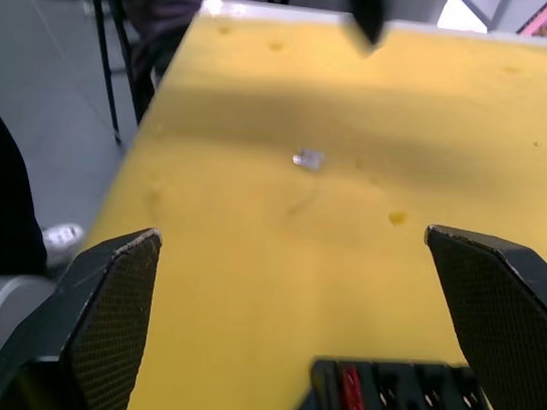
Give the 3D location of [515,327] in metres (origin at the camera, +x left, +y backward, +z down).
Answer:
(-0.043, -0.069, 0.022)

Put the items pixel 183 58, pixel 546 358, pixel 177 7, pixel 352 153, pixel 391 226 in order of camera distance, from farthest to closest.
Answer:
1. pixel 177 7
2. pixel 183 58
3. pixel 352 153
4. pixel 391 226
5. pixel 546 358

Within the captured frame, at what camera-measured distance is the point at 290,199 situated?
0.25 meters

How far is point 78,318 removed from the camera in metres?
0.06

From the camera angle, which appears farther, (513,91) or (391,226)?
(513,91)

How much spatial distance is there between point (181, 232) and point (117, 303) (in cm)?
15.3

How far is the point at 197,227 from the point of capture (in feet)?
0.74

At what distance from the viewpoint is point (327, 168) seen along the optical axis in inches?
10.83

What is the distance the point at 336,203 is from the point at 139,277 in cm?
18.1

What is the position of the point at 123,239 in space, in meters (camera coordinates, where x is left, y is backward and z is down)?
(0.033, -0.085, 0.008)

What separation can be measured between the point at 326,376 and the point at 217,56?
1.071 feet

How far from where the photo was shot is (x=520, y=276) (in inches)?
2.76

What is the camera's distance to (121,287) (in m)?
0.07

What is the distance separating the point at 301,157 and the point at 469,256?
20.3 cm

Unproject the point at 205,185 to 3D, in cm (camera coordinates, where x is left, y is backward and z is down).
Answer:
(4.4, -25.1, -1.2)

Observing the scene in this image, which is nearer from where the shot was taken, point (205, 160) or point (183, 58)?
point (205, 160)

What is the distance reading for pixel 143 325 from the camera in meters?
0.09

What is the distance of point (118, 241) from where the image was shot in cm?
8.4

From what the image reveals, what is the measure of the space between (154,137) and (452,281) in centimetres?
23.9

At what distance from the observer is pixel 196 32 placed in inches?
16.68

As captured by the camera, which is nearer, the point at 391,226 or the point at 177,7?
the point at 391,226

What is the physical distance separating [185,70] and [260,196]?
0.18 metres

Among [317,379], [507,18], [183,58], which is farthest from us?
[507,18]
